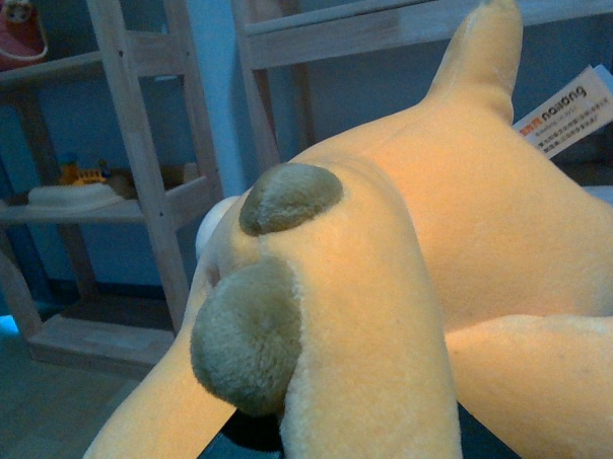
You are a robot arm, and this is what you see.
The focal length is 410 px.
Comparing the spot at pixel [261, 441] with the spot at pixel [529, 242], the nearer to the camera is the spot at pixel [261, 441].
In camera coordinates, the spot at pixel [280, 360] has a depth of 2.4 inches.
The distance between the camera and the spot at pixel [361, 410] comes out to 2.4 inches.
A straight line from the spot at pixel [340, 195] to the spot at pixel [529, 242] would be 2.9 inches long.
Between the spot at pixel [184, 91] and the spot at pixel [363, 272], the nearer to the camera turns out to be the spot at pixel [363, 272].
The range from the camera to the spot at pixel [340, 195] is 3.0 inches.
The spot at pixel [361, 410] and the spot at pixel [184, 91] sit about 37.4 inches from each other.
